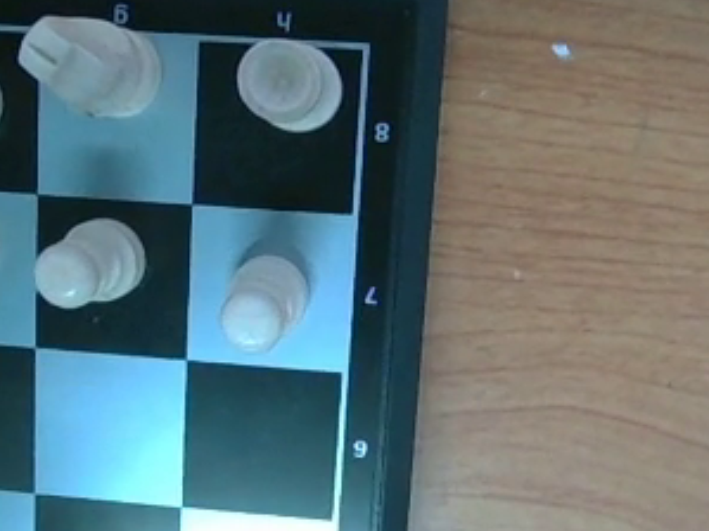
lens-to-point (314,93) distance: 149 millimeters.
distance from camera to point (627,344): 199 millimeters.
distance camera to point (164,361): 188 millimeters.
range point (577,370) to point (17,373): 118 millimeters.
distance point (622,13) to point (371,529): 117 millimeters.
